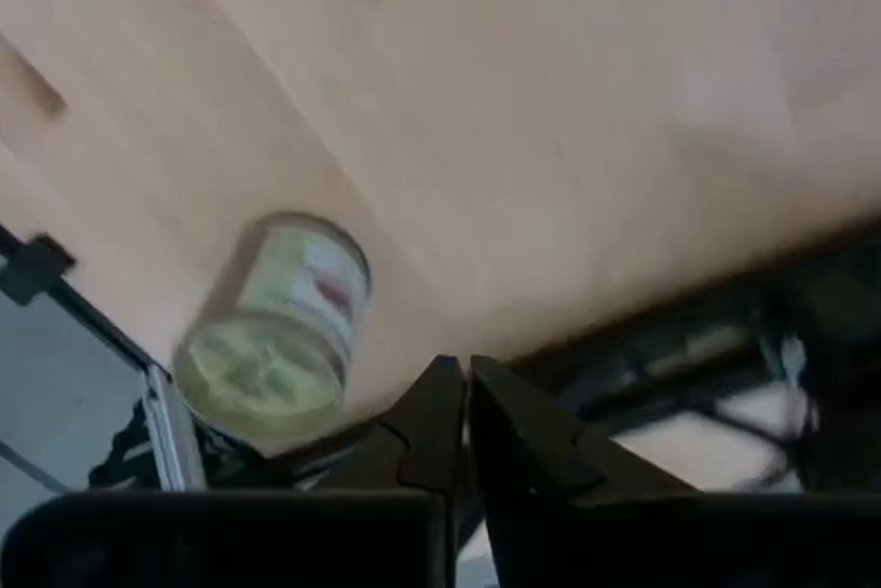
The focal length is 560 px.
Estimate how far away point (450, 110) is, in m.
0.260
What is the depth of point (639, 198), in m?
0.279
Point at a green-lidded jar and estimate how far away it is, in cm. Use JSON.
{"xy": [261, 356], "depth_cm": 23.6}
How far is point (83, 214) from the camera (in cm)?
30.4
